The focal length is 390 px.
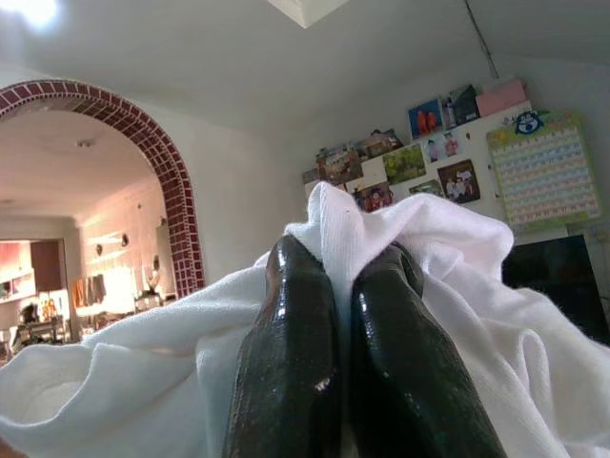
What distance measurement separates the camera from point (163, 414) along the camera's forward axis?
0.292ft

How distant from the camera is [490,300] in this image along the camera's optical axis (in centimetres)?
11.6

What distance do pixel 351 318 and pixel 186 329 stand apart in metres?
0.05

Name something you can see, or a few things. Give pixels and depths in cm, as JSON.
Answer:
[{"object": "white cloth", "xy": [457, 259], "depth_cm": 11.8}]

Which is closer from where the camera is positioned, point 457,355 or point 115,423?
point 457,355

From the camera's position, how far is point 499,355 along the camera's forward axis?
0.09m

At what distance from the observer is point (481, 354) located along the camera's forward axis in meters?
0.09

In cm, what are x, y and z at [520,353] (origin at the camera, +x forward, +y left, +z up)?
(9.1, -4.9, -2.9)

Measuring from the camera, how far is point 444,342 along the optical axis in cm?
6.1

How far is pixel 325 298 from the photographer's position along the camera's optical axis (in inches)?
2.58

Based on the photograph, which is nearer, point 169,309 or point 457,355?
point 457,355

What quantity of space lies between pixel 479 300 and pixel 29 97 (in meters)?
1.40

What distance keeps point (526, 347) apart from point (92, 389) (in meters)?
0.10

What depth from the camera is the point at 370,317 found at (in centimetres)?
6.3

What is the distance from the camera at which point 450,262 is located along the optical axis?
0.12 m

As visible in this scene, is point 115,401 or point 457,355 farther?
point 115,401

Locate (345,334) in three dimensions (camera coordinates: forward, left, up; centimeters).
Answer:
(6.6, -0.6, -1.8)
